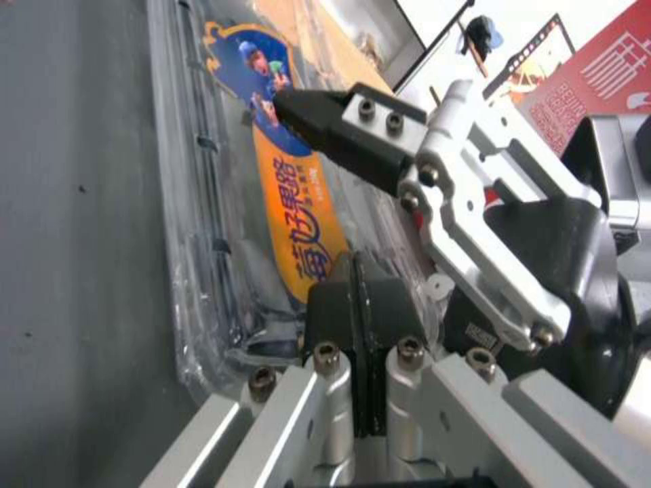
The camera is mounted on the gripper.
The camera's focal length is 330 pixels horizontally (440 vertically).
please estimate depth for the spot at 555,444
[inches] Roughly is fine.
3 inches
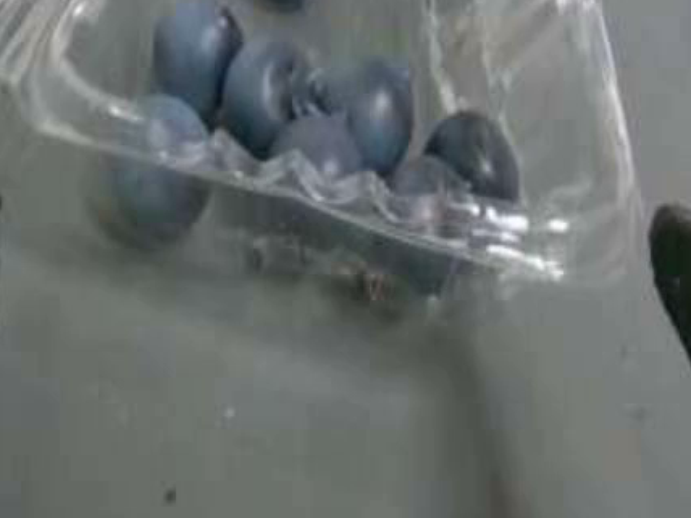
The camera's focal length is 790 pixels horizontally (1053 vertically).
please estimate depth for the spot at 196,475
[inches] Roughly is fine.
5 inches
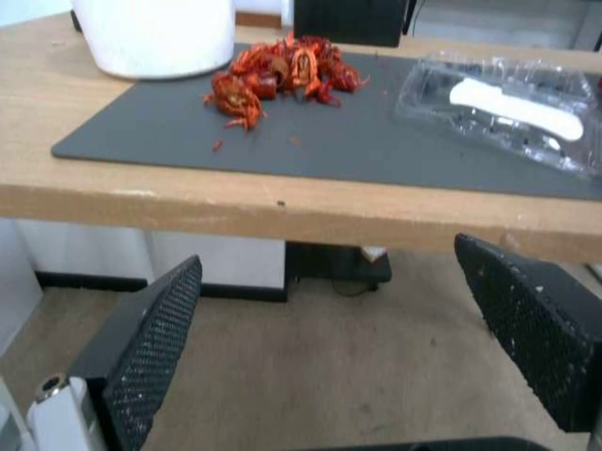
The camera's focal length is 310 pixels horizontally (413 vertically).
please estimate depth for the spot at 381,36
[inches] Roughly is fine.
25 inches
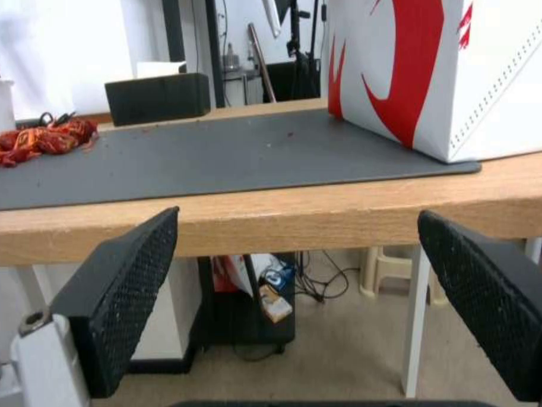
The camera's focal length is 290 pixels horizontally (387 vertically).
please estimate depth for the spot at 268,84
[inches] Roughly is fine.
102 inches
